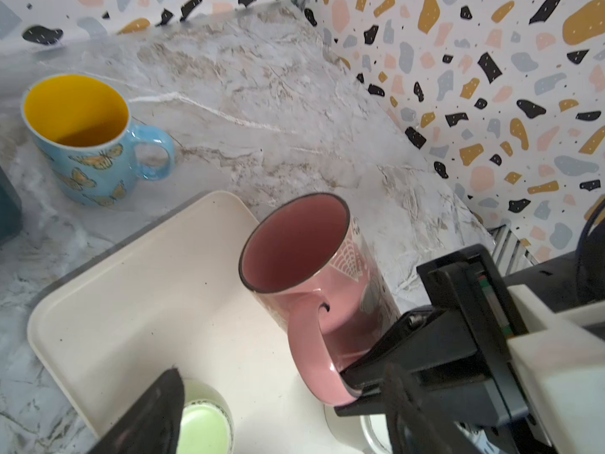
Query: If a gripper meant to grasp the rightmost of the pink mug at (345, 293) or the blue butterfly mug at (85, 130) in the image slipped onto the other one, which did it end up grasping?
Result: the blue butterfly mug
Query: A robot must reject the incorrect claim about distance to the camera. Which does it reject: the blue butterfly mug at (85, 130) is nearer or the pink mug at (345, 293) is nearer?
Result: the blue butterfly mug is nearer
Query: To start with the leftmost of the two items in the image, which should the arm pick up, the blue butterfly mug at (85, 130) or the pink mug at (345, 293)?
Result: the blue butterfly mug
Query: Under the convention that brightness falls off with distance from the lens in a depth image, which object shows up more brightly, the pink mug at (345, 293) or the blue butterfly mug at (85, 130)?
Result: the pink mug
